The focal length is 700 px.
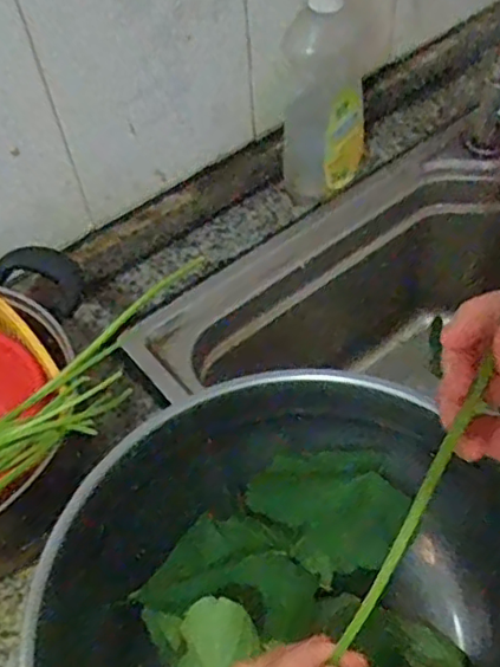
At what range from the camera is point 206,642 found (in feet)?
1.36

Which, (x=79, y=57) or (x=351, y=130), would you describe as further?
(x=351, y=130)

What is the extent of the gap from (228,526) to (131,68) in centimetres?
40.4

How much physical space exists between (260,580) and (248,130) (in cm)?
49.4

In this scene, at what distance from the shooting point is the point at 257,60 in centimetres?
71.9

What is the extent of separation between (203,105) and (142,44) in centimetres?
10.2

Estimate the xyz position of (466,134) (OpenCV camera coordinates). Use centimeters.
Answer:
(25.4, -23.2, 83.0)

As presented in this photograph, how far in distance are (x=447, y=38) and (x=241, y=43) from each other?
325mm

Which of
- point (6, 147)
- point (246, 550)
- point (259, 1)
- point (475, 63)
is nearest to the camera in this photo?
point (246, 550)

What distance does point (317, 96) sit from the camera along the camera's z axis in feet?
2.38

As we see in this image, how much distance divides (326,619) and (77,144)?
0.45 metres

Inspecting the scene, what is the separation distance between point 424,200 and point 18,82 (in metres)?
0.49

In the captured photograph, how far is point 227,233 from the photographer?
77.5cm

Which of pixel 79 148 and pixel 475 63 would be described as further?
pixel 475 63

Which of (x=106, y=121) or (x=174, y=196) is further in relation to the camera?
(x=174, y=196)

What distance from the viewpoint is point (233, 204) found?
0.80m

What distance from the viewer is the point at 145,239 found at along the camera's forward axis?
29.44 inches

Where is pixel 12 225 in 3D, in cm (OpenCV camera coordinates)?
(-20.6, -9.3, 63.0)

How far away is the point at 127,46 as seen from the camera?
618 mm

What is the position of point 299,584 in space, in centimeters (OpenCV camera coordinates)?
(3.5, 18.0, 49.0)

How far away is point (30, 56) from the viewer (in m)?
0.57

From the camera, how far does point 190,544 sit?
1.599ft

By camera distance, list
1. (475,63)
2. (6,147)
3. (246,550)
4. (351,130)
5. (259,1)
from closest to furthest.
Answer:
(246,550) → (6,147) → (259,1) → (351,130) → (475,63)
